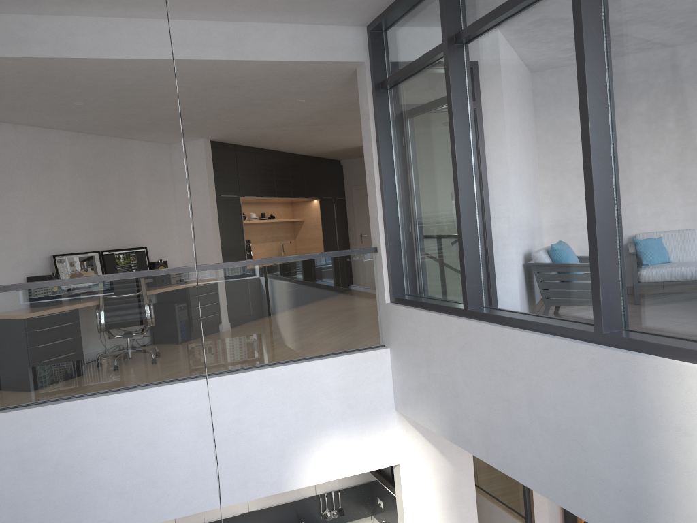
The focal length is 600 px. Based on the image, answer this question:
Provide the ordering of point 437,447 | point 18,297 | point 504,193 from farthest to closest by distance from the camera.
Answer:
point 437,447, point 18,297, point 504,193

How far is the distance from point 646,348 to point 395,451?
122 inches

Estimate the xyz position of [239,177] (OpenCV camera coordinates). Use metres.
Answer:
(-1.64, -1.26, 9.07)

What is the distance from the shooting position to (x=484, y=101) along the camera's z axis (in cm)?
390

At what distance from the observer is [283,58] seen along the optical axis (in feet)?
16.2

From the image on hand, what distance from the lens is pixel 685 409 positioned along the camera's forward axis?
251 centimetres

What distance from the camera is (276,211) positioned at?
36.5 feet

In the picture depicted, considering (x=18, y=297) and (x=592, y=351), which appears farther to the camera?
(x=18, y=297)

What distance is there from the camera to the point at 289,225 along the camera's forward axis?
1154cm

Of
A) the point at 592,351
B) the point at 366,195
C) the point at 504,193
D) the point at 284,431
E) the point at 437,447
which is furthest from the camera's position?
the point at 366,195

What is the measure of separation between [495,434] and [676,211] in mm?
1878

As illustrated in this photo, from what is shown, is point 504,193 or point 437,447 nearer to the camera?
point 504,193

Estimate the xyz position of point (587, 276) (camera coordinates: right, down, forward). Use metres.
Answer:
(1.27, 0.08, 3.20)

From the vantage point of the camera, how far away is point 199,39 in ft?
15.5

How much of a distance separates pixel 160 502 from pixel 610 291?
12.0 feet

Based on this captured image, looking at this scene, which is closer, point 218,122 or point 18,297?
point 18,297

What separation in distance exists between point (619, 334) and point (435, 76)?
2393 millimetres

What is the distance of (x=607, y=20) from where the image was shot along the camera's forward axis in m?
2.90

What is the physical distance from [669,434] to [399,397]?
2835 millimetres

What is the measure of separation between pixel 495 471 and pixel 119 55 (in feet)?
20.1

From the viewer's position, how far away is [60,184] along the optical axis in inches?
271

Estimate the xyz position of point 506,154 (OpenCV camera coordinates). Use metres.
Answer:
(0.98, -0.66, 3.75)

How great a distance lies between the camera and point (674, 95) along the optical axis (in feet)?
8.53
